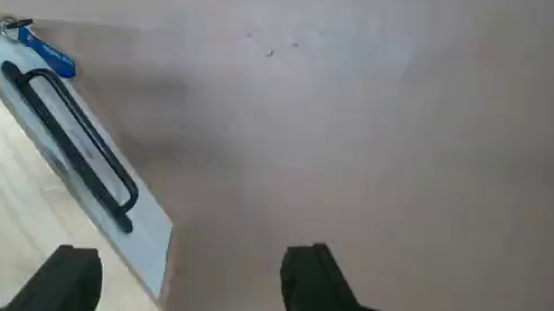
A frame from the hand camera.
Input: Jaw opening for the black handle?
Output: 3.8 centimeters
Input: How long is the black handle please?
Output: 16.7 centimeters
